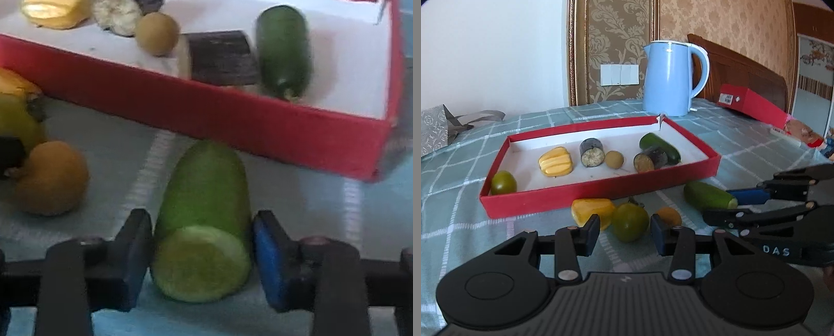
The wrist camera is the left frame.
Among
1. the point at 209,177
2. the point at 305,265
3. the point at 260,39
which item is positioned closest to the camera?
the point at 305,265

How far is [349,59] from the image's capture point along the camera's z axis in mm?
297

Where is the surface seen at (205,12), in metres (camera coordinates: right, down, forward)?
(-0.001, -0.112, 0.330)

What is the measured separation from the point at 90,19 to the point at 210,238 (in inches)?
9.29

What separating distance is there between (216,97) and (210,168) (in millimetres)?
60

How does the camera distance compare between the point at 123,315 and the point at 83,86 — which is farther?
the point at 83,86

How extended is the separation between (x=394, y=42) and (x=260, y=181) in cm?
12.8

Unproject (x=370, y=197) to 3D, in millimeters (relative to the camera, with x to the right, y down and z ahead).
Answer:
(74, 15, 209)

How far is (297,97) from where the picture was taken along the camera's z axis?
0.242 metres

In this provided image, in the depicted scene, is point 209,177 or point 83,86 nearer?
point 209,177

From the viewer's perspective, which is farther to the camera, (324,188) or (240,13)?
(240,13)

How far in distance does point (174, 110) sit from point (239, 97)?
1.37 inches

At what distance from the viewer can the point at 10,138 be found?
0.166m

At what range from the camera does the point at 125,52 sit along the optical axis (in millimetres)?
285

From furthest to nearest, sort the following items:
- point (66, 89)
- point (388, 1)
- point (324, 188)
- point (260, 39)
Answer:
point (388, 1) → point (260, 39) → point (66, 89) → point (324, 188)

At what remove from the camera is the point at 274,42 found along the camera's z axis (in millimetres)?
251

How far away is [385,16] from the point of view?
325 mm

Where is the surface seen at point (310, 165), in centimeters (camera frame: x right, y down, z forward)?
(4.8, -0.1, 21.7)

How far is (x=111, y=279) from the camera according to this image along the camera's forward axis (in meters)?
0.092

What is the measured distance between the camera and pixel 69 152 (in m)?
0.180

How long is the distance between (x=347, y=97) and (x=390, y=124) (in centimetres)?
7.5

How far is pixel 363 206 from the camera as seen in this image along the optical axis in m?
0.204
